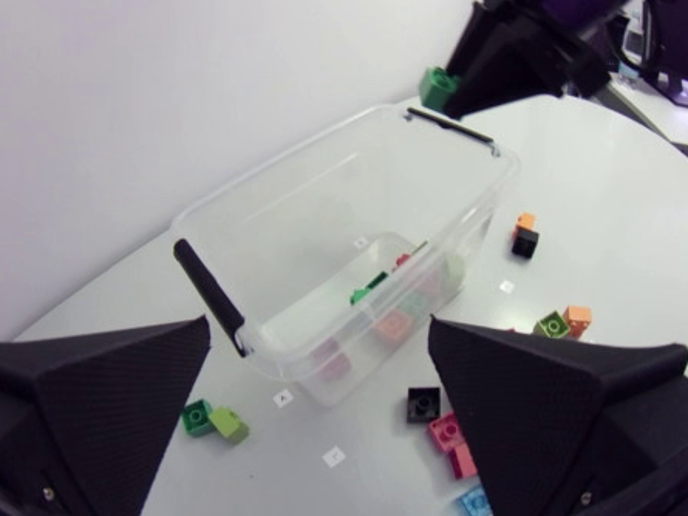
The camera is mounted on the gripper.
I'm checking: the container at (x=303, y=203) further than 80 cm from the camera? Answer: no
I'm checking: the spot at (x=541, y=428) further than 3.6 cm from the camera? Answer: yes
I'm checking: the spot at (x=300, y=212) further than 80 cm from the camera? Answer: no
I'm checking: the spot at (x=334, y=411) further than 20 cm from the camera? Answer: yes
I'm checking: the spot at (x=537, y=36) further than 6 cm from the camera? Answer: yes
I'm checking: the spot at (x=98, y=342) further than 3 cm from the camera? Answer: yes
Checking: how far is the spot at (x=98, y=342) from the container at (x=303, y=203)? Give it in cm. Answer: 31.8
